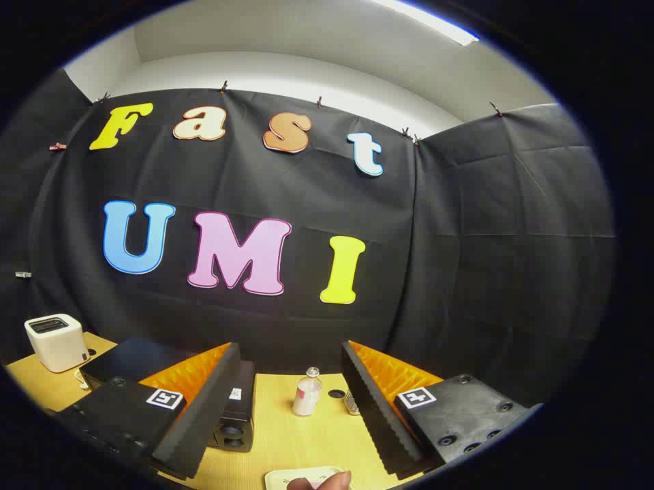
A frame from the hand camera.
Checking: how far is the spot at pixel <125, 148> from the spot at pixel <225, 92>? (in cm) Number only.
55.7

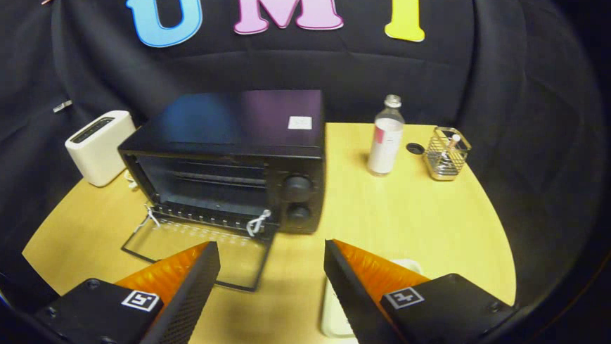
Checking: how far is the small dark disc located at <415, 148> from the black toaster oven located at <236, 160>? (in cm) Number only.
51.1

